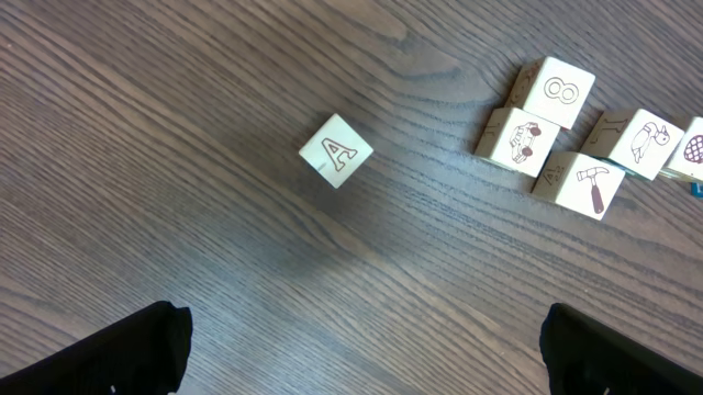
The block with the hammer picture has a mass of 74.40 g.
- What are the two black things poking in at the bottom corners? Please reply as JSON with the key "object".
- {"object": "gripper fingers"}
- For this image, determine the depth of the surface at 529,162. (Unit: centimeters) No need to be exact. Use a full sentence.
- From the viewpoint of this photo, the surface at 529,162 is 19 centimeters away.
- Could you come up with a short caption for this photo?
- Toy blocks on a wooden surface
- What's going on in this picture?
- Several pale blocks marked with letters and pictures sit on a dark wood-grain surface, with two black gripper fingers reaching in from the bottom corners.
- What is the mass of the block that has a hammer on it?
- 74.40 g
